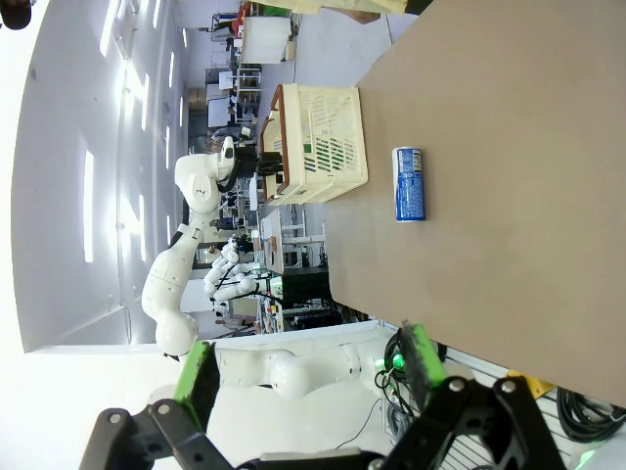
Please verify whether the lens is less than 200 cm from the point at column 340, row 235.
Yes
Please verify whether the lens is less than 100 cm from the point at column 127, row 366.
No
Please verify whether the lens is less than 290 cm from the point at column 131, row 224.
No
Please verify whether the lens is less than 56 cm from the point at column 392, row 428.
No
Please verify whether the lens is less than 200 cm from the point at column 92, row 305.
No
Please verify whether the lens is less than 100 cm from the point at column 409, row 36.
Yes
